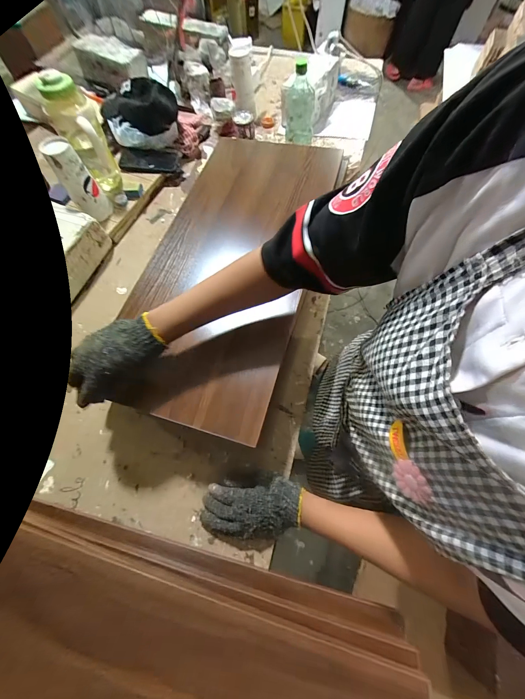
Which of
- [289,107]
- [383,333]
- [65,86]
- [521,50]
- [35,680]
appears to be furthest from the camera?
[289,107]

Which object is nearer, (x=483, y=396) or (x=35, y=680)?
(x=483, y=396)

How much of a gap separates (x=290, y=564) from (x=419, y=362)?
4.033 feet

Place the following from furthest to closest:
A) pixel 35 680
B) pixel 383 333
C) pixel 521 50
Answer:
pixel 35 680 > pixel 383 333 > pixel 521 50

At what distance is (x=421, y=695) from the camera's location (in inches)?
12.41

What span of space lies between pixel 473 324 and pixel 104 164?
91.2 cm

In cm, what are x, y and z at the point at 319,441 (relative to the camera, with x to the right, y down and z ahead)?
(12.5, 20.3, 59.4)

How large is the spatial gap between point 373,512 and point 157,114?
1.132 metres

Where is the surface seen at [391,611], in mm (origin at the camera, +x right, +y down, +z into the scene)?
(190, 388, 400)

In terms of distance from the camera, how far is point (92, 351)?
0.380m

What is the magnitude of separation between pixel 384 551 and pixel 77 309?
780mm

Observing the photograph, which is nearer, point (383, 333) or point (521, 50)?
point (521, 50)

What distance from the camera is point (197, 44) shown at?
1158 mm

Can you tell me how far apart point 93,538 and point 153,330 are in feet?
1.157

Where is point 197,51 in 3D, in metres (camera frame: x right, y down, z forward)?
(-0.285, -1.303, 1.181)

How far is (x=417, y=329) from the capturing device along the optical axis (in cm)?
23.4

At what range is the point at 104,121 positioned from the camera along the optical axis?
35.01 inches

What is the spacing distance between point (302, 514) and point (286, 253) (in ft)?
1.289

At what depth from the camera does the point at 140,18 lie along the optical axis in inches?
48.74

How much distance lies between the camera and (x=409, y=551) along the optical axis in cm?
32.6

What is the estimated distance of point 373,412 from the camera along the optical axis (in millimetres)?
321

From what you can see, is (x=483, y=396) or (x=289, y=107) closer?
(x=483, y=396)

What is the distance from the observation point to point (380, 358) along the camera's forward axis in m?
0.276
